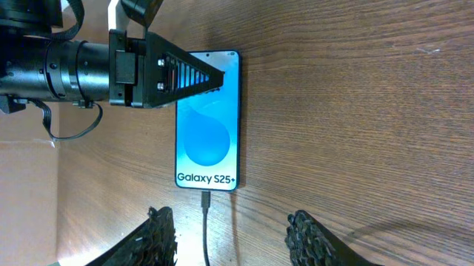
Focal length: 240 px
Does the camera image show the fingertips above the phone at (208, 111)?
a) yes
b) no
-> b)
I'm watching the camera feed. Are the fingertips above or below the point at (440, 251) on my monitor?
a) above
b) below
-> a)
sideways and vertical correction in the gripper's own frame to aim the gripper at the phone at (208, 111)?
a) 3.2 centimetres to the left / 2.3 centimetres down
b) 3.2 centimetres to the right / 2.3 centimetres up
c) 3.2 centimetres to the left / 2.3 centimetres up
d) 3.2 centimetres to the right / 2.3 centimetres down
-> a)
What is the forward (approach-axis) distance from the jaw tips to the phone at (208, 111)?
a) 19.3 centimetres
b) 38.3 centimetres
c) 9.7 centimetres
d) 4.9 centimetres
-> a)
